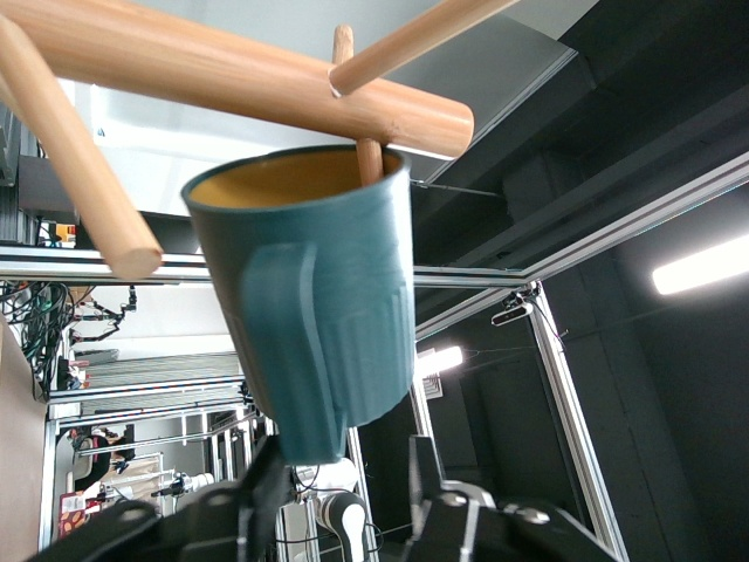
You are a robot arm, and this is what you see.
Up or down relative to the camera picture to get the arm pointing at the cup at (308, 246)?
A. up B. down
A
What is the lateral distance, with direction, from the gripper tips to the cup at (308, 246)?
Left: 0.2 inches.
